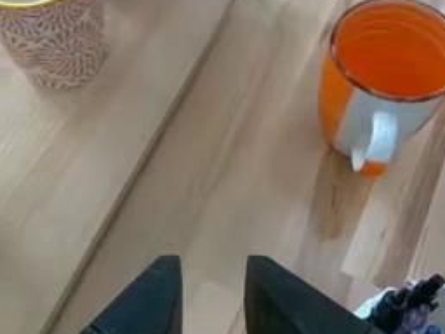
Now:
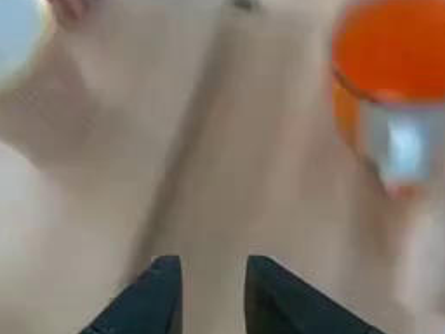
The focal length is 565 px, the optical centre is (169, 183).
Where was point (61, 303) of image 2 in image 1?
[49, 219]
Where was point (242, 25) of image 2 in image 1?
[244, 6]
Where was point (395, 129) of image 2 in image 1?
[378, 115]
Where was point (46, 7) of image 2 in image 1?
out of view
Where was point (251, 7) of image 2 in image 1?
out of view
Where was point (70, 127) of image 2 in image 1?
[84, 61]
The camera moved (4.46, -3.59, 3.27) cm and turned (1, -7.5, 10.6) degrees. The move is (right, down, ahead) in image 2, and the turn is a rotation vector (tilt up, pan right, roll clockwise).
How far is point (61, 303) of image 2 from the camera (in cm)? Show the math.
In image 1: (49, 219)
Lens distortion: small
With the camera's turn undone = (49, 219) rotated by (-1, 7.5, -10.6) degrees = (133, 243)
Shift in x = 133 - 61 = 72 px
Pixels from centre = 133 - 169 = -36 px
Depth = (focal length * move right - pixels from centre * move ahead) / shift = (565 * 4.46 - (-36) * 3.27) / 72 = (2519.9 - (-117.72)) / 72 = 2637.62 / 72 = 36.6 cm
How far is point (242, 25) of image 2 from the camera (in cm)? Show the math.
In image 1: (244, 6)
Lens distortion: small
With the camera's turn undone = (244, 6) rotated by (-1, 7.5, -10.6) degrees = (286, -5)
Shift in x = 286 - 242 = 44 px
Pixels from centre = 286 - 169 = 117 px
Depth = (focal length * move right - pixels from centre * move ahead) / shift = (565 * 4.46 - 117 * 3.27) / 44 = (2519.9 - 382.59) / 44 = 2137.31 / 44 = 48.6 cm
